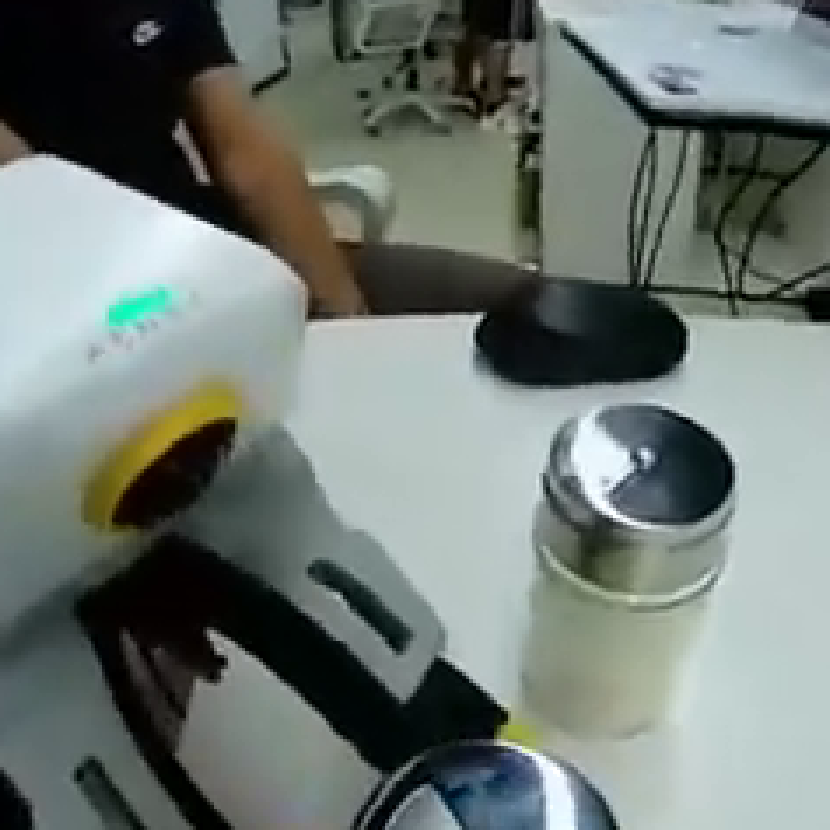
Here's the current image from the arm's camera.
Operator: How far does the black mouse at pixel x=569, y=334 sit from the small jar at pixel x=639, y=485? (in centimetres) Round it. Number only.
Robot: 19
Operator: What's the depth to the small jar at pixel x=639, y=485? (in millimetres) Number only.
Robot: 158
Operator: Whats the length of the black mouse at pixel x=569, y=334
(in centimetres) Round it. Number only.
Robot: 10
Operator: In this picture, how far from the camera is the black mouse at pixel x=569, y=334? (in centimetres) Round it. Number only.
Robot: 33
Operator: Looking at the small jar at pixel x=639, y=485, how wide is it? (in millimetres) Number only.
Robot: 42
